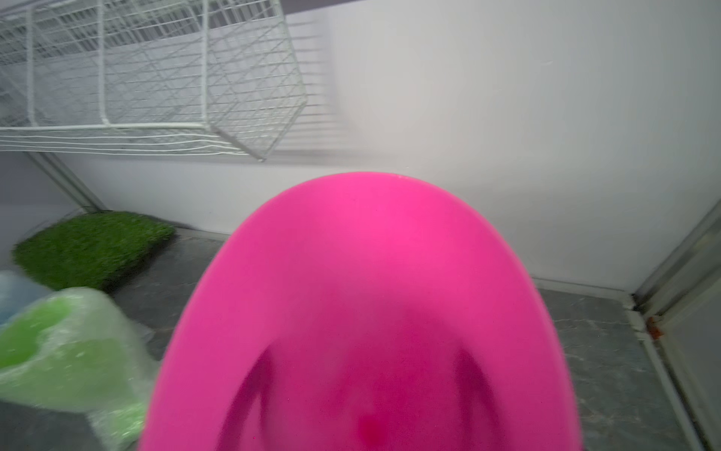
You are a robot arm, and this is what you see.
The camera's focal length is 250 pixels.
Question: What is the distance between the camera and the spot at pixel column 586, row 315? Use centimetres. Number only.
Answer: 34.2

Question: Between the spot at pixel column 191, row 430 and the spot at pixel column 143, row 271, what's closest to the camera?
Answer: spot at pixel column 191, row 430

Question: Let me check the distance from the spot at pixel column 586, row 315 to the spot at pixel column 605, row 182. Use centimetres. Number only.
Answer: 17.4

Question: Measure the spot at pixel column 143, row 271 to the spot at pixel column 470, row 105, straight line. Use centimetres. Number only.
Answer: 66.5

